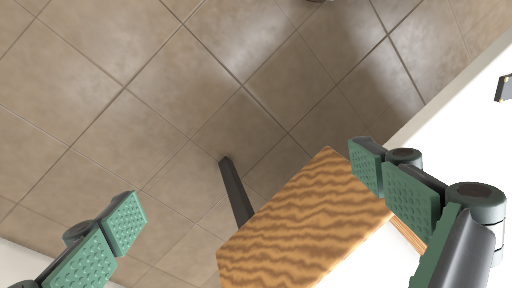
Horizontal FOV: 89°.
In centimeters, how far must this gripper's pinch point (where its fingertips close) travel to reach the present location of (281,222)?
37.7

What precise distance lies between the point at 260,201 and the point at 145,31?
103.7cm

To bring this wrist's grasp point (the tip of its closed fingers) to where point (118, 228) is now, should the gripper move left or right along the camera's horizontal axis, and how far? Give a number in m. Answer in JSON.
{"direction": "left", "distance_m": 0.068}

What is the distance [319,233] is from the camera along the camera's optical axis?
1.446ft

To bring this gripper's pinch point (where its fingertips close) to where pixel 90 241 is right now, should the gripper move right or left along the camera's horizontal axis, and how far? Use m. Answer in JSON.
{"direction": "left", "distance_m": 0.070}

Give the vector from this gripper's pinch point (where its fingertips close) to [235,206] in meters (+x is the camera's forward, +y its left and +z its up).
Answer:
(0.821, 0.070, -0.214)

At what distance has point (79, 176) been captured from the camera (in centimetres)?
119.1

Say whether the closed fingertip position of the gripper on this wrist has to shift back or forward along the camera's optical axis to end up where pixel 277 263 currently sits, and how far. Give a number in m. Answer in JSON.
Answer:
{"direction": "forward", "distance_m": 0.293}

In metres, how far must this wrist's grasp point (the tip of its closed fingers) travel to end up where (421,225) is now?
0.099

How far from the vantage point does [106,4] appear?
3.209 ft

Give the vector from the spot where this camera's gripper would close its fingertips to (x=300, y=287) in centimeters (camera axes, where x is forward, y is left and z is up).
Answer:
(23.4, -7.7, -19.8)

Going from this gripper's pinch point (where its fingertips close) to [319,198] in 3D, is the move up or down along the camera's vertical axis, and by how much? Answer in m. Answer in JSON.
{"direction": "down", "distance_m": 0.078}

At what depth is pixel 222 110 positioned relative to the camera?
1.254m

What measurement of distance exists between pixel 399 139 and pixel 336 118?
2.760ft

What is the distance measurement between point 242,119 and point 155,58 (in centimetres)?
47.4

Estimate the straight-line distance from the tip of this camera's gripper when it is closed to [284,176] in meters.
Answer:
1.355

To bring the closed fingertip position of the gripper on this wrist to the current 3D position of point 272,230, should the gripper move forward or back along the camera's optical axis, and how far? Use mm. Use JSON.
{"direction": "forward", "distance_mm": 351}

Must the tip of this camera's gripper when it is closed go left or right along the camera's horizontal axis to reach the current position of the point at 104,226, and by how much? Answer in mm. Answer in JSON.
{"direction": "left", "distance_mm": 72}

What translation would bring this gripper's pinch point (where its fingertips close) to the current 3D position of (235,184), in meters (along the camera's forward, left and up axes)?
(0.924, 0.079, -0.146)

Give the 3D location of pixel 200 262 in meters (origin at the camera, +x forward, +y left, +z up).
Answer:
(1.577, 0.337, -0.719)
